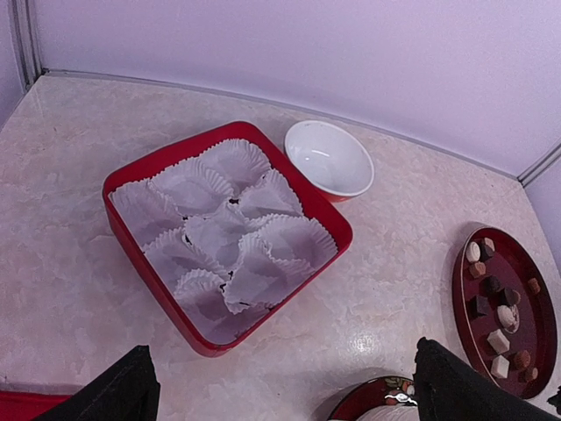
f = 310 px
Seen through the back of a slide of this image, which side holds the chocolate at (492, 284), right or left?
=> Left
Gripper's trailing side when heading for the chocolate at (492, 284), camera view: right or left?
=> Left
